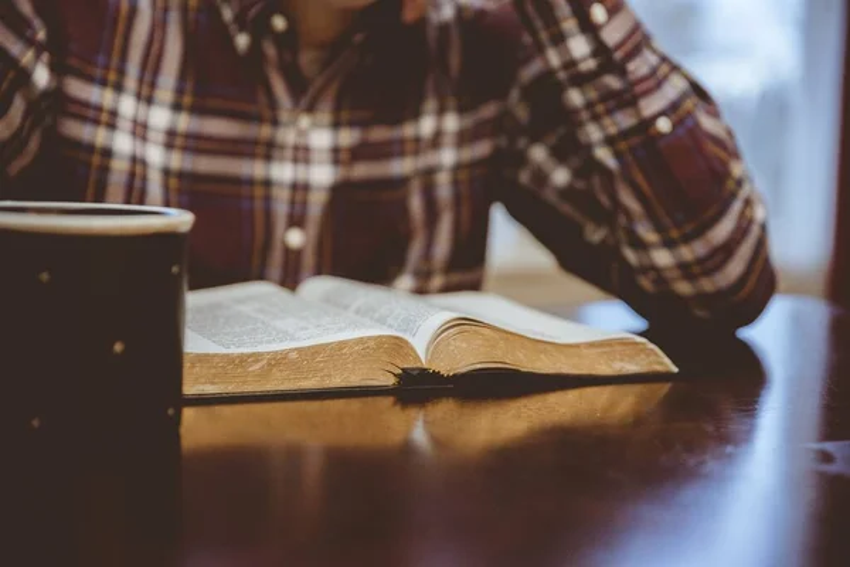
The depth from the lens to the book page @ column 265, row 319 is 82.6 cm.
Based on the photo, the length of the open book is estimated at 26.1 cm.
